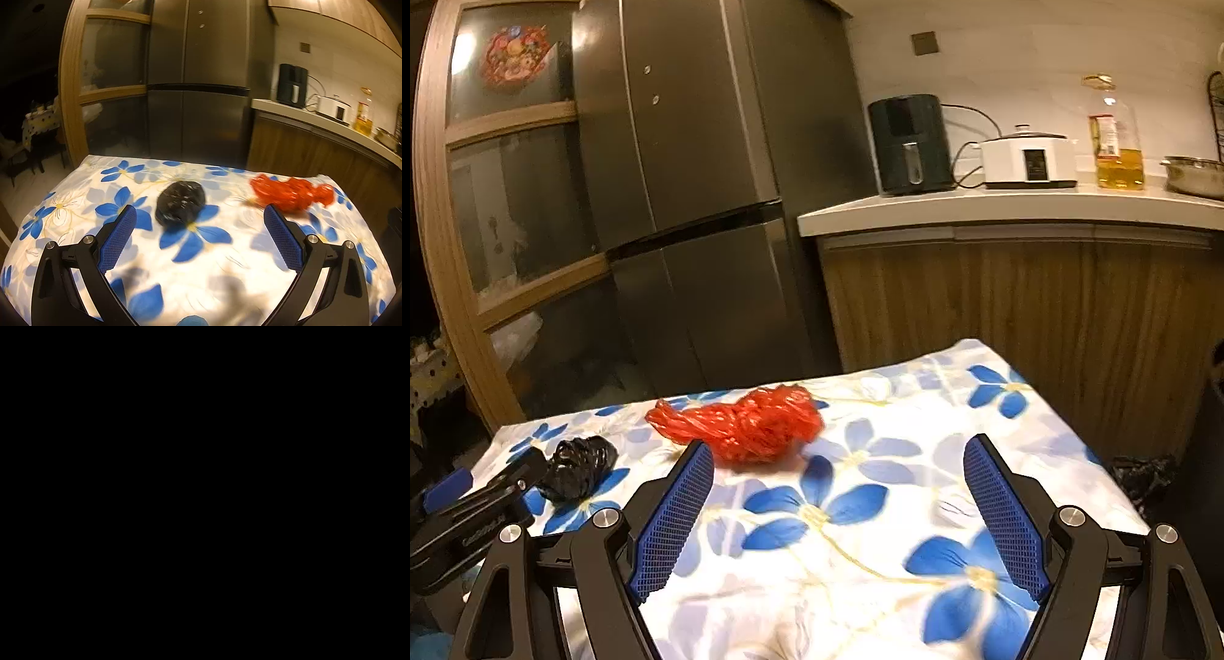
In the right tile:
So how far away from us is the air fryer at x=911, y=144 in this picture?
about 90.9 centimeters
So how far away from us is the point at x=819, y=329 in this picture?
about 92.1 centimeters
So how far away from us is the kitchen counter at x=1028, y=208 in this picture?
about 58.5 centimeters
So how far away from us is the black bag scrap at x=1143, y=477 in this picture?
about 47.8 centimeters
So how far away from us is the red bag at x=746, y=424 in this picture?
about 26.6 centimeters
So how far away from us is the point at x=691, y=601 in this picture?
about 17.2 centimeters
